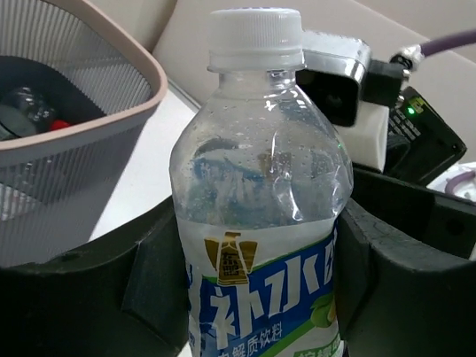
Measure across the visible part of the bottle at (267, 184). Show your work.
Real span ≈ 5.7 cm
Opposite edges: (172, 184), (352, 184)
Span in the image = 352 - 172 = 180 px
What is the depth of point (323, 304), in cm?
10.7
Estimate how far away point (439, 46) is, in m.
0.175
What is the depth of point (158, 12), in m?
0.924
